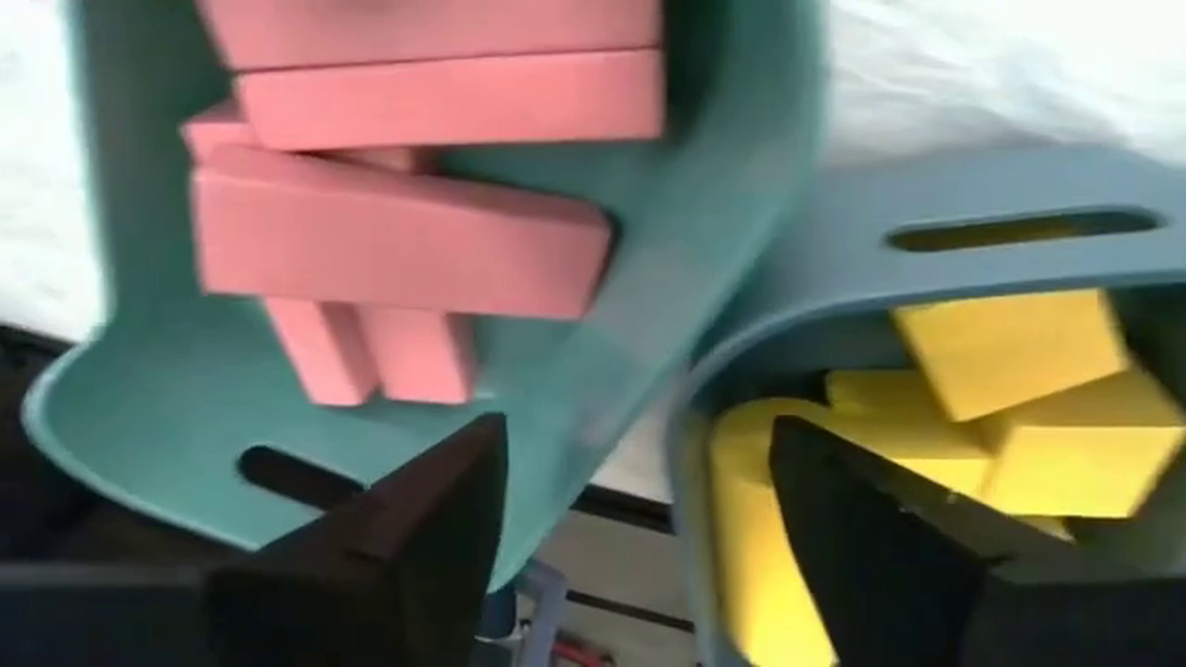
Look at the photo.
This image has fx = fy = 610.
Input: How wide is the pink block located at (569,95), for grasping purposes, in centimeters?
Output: The breadth of the pink block located at (569,95) is about 1.3 cm.
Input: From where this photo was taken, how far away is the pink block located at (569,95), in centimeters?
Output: From the lens, the pink block located at (569,95) is about 9.7 cm away.
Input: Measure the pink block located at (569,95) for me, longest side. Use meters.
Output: Based on the photo, the length of the pink block located at (569,95) is estimated at 0.071 m.
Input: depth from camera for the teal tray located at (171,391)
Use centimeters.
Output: The teal tray located at (171,391) is at a depth of 13.1 cm.
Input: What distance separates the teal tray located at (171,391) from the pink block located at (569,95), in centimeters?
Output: The actual distance between the teal tray located at (171,391) and the pink block located at (569,95) is close to 10.7 cm.
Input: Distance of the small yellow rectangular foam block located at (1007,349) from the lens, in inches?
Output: The small yellow rectangular foam block located at (1007,349) is at a depth of 4.2 in.
